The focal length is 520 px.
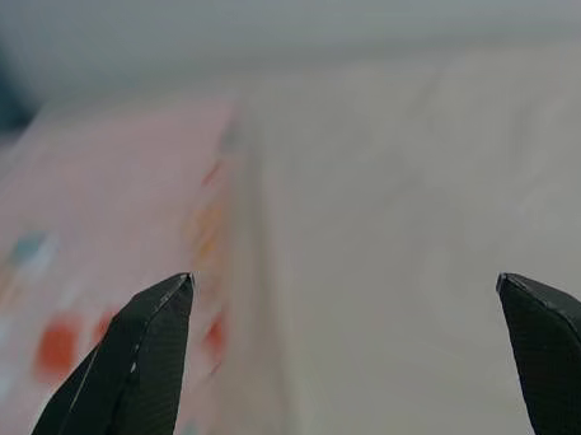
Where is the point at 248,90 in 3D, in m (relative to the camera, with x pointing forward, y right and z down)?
(0.782, -0.063, -0.190)

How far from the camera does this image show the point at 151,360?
0.085m

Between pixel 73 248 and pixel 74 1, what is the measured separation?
0.586m

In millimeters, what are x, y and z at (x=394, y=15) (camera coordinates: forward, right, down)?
(796, 161, -311)

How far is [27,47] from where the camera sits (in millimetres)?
817

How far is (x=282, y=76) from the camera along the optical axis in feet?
2.613

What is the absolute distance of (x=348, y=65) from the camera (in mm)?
795

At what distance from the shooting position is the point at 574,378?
0.080 metres

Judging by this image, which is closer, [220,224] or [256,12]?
[220,224]

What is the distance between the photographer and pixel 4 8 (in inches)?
31.17

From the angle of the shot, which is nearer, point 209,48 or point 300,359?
point 300,359

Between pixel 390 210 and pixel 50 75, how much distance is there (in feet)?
2.027

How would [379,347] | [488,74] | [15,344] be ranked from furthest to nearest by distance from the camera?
[488,74], [379,347], [15,344]

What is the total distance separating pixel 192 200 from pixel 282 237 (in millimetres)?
119

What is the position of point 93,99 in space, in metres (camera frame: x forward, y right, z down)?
(0.861, -0.324, -0.194)

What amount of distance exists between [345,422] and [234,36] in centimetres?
62.5

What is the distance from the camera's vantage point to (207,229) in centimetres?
44.7

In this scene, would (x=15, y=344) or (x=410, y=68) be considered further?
(x=410, y=68)

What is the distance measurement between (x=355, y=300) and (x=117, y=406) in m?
0.394

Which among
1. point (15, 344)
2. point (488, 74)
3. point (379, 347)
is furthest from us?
point (488, 74)

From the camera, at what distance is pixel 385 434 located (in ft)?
1.185

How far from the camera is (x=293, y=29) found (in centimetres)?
80.5

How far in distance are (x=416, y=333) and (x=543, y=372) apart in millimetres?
340
